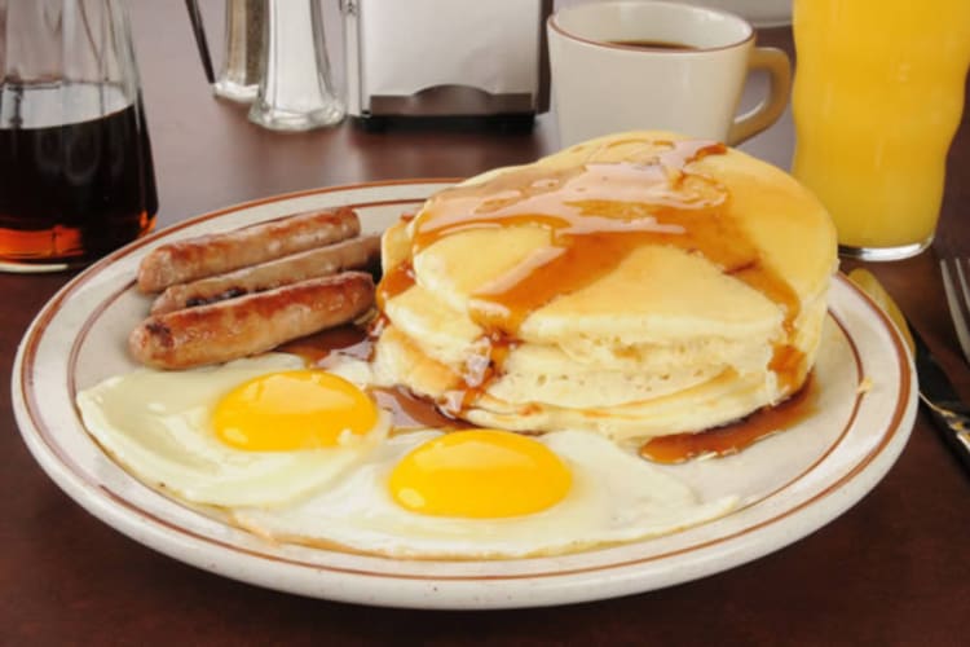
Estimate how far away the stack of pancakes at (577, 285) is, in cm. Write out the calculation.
Opposite edges: (377, 288), (830, 285)
Physical size ≈ 13.9 cm
Size in pixels = sqrt((830 - 377)^2 + (288 - 285)^2) = 453 px
Focal length ≈ 2070 px
Depth = focal length * physical size / size in pixels = 2070 * 13.9 / 453 = 63.5 cm
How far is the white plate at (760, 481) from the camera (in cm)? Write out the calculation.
Opposite edges: (11, 391), (916, 391)
Physical size ≈ 25.6 cm
Size in pixels = 916 - 11 = 905 px
Depth = focal length * physical size / size in pixels = 2070 * 25.6 / 905 = 58.6 cm
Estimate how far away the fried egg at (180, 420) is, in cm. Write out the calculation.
Opposite edges: (101, 448), (384, 412)
Physical size ≈ 8.5 cm
Size in pixels = sqrt((384 - 101)^2 + (448 - 412)^2) = 285 px
Depth = focal length * physical size / size in pixels = 2070 * 8.5 / 285 = 61.7 cm
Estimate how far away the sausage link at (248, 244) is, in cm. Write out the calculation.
Opposite edges: (136, 275), (356, 214)
Physical size ≈ 7.8 cm
Size in pixels = sqrt((356 - 136)^2 + (275 - 214)^2) = 228 px
Depth = focal length * physical size / size in pixels = 2070 * 7.8 / 228 = 70.8 cm
